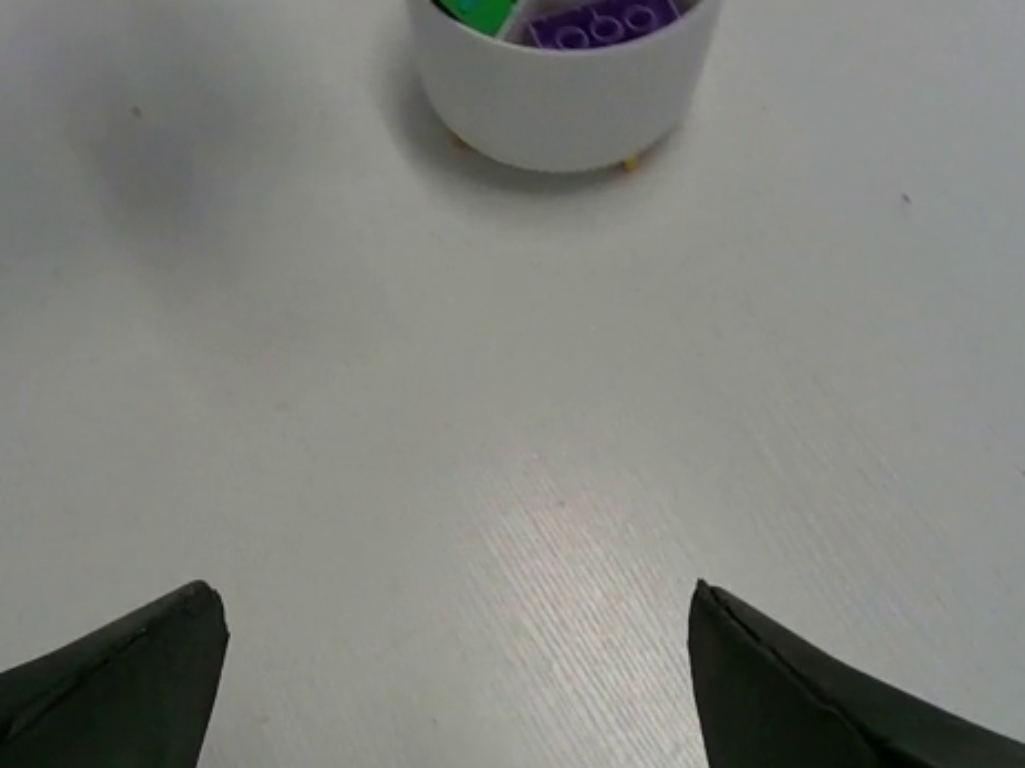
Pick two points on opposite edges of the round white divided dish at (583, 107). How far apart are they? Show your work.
Actual size ≈ 13.3 cm
Opposite edges: (417, 68), (700, 68)
Apparent size = 700 − 417 = 283 px
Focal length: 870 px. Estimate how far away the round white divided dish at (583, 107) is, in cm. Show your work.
Distance from the camera = focal length × actual size / apparent size = 870 × 13.3 / 283 = 40.9 cm
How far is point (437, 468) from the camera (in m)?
0.400
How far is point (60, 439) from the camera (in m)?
0.409
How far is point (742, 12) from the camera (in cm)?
48.1
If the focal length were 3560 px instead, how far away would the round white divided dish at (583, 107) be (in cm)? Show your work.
Distance from the camera = focal length × actual size / apparent size = 3560 × 13.3 / 283 = 167.3 cm
